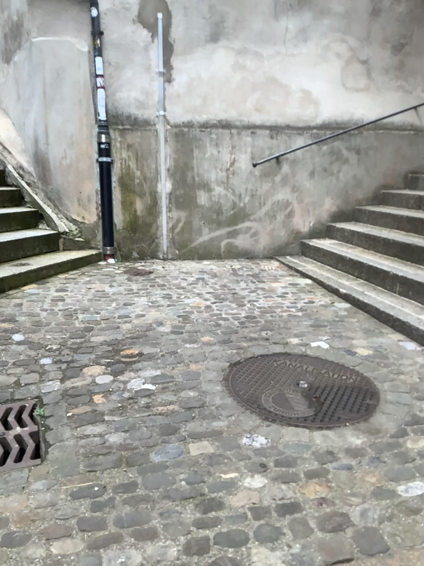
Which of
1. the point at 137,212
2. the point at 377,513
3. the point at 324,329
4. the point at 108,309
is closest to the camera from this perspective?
the point at 377,513

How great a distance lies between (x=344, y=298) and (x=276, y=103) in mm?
2346

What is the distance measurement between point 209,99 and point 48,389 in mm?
3439

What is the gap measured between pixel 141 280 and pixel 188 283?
0.39 meters

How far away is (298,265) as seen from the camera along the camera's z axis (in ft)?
14.3

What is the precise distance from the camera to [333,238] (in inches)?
187

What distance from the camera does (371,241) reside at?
4.30 metres

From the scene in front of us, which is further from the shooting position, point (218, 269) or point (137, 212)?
point (137, 212)

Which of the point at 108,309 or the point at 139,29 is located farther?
the point at 139,29

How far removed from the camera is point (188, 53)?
4535 mm

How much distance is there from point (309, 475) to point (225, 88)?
4.00 m

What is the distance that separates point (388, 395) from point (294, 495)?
850mm

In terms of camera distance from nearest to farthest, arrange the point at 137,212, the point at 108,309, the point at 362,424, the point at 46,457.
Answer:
the point at 46,457
the point at 362,424
the point at 108,309
the point at 137,212

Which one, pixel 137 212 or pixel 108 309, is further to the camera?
pixel 137 212

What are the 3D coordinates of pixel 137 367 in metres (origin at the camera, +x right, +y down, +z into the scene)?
(-0.38, 0.46, 2.37)

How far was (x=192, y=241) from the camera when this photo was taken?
4.75m

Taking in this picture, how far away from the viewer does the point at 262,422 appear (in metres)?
1.90

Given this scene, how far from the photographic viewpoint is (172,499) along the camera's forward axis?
1.46 m

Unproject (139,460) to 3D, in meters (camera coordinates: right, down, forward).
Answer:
(-0.25, 0.65, 1.65)

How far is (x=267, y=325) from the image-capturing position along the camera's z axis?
2.97 metres

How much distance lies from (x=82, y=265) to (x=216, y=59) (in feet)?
7.89

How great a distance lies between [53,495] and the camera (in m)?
1.48

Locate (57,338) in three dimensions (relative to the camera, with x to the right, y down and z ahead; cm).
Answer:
(-89, 35, 270)
